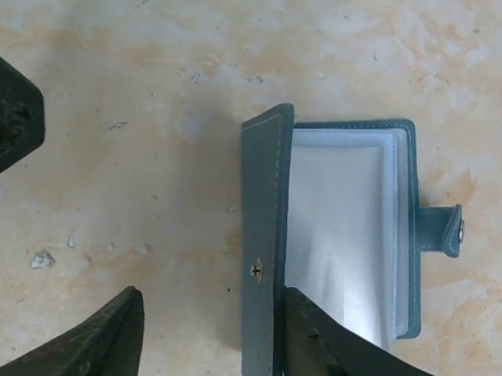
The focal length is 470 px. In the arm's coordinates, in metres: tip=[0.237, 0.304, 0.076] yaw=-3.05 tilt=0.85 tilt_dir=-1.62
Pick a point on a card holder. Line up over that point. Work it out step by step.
Card holder: pixel (330, 245)
Going straight down, the gripper lands at: (192, 273)
Error right in the image ≈ 0.062 m
Error up in the image ≈ 0.013 m
Image right, in the arm's axes = (cos(yaw), sin(yaw)) = (cos(-3.05), sin(-3.05)) = (-0.996, -0.091)
Image up, in the arm's axes = (-sin(yaw), cos(yaw)) = (0.091, -0.996)
Move = error right × image right + error up × image up = 0.062 × (-0.996, -0.091) + 0.013 × (0.091, -0.996) = (-0.061, -0.019) m
Target = tip + move = (0.237, 0.304) + (-0.061, -0.019) = (0.176, 0.285) m
Distance to move = √((-0.061)² + (-0.019)²) = 0.064 m
Already lined up (within 0.02 m)? 0.064 ≥ 0.02, so no
